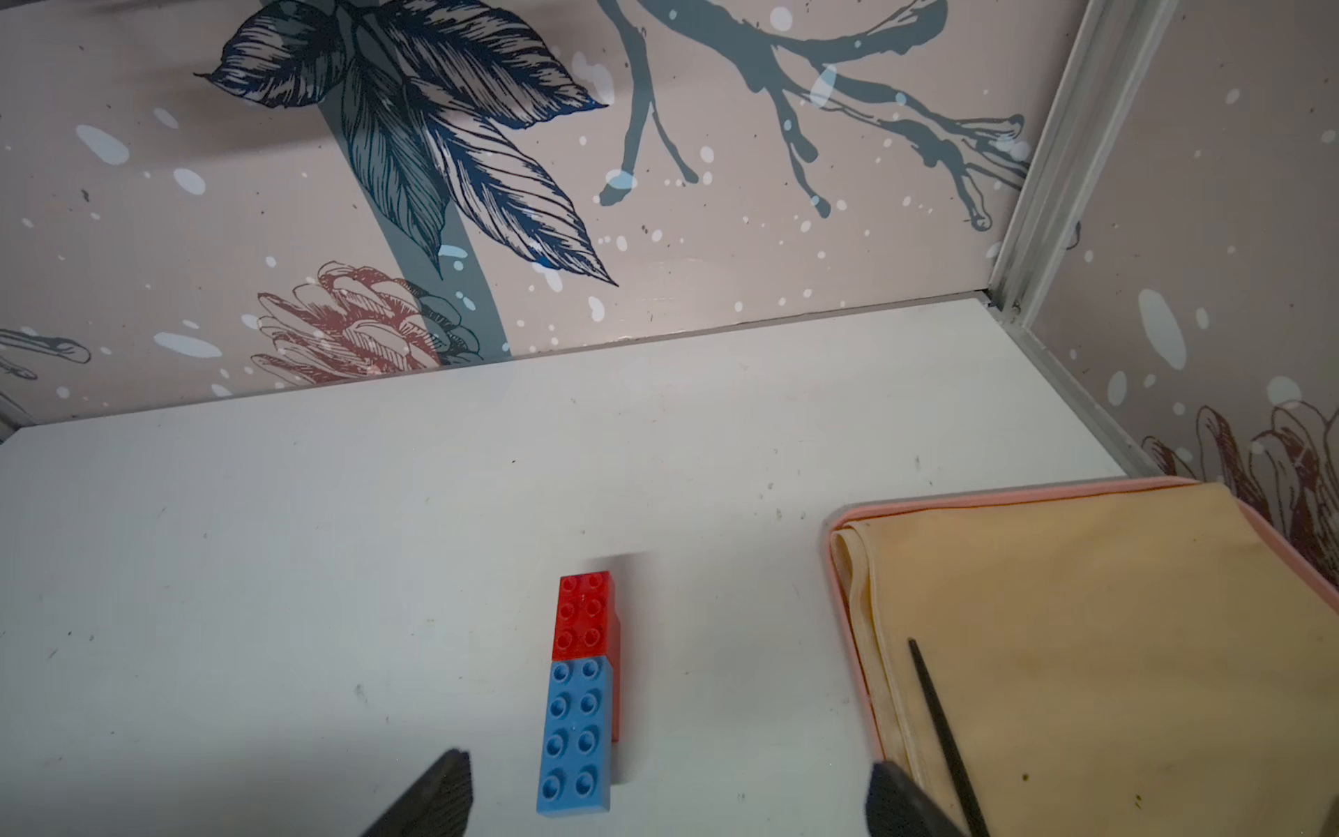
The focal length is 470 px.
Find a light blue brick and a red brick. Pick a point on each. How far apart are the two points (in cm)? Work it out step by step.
Light blue brick: at (576, 733), depth ≈ 24.0 cm
Red brick: at (584, 615), depth ≈ 28.1 cm
Difference in the image plane ≈ 4.0 cm
Depth difference = 28.1 − 24.0 = 4.1 cm
Straight-line distance = √(difference in the image plane² + depth difference²) = √(4.0² + 4.1²) = 5.7 cm
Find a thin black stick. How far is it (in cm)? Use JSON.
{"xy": [942, 733], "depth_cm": 24.5}
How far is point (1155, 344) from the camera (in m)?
0.385
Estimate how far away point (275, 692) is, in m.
0.311
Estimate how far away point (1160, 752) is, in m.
0.230
